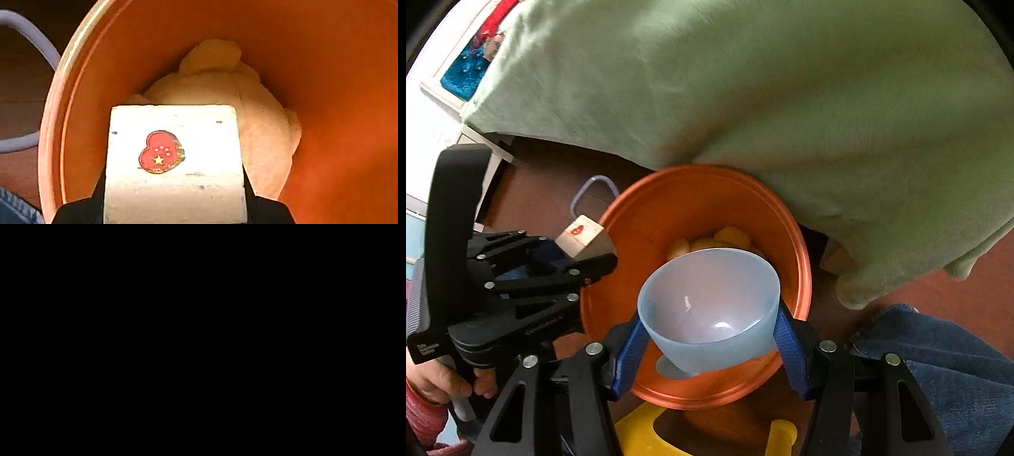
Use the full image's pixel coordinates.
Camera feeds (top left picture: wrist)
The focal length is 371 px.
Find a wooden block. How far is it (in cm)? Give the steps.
Location: (175, 175)
Edge pixels: (105, 180), (243, 180)
Size in the image = 243 − 105 = 138 px
Physical size ≈ 3.4 cm
Depth = focal length × physical size ÷ size in the image = 371 × 3.4 ÷ 138 = 9.1 cm
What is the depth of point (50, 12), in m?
0.45
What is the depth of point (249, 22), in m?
0.29
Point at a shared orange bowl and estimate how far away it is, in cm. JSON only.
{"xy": [353, 115], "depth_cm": 28.0}
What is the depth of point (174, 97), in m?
0.31
